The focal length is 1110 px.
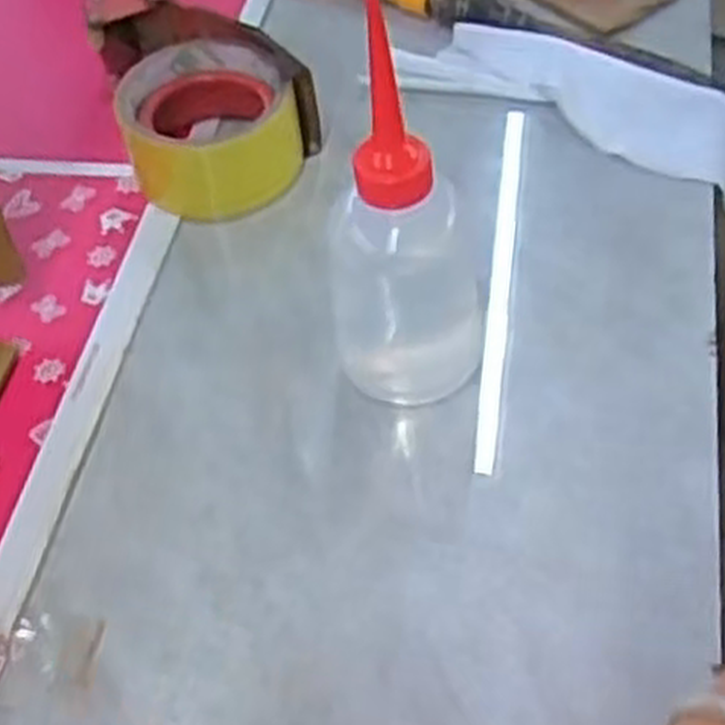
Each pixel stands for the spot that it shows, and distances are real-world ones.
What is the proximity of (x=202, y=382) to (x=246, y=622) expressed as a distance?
12.9 cm

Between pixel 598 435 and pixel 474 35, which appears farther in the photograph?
pixel 474 35

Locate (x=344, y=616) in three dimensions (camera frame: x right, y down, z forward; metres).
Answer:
(-0.007, 0.098, 0.423)

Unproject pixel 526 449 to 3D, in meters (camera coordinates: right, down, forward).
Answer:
(0.070, 0.037, 0.471)

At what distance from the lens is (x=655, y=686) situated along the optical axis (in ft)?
1.283

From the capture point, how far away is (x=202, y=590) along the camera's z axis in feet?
1.446

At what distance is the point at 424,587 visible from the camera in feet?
1.407

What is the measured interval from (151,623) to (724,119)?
1.306 ft

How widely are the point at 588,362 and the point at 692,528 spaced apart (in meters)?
0.099

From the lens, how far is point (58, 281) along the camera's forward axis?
0.563 meters

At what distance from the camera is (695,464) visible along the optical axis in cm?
45.4

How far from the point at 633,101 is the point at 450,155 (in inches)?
4.21

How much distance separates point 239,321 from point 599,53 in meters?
0.260

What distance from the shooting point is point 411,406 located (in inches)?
19.07

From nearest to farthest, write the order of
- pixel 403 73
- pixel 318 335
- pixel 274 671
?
1. pixel 274 671
2. pixel 318 335
3. pixel 403 73

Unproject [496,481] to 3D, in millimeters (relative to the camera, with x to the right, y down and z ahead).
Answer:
(56, 50, 462)

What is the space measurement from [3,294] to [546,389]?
0.883ft

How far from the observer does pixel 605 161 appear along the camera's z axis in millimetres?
586

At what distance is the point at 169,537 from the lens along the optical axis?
461 mm

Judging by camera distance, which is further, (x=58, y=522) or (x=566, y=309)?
(x=566, y=309)

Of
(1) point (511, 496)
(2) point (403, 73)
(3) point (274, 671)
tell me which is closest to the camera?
(3) point (274, 671)

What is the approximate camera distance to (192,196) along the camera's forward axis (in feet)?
1.946

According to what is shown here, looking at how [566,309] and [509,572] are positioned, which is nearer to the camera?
[509,572]
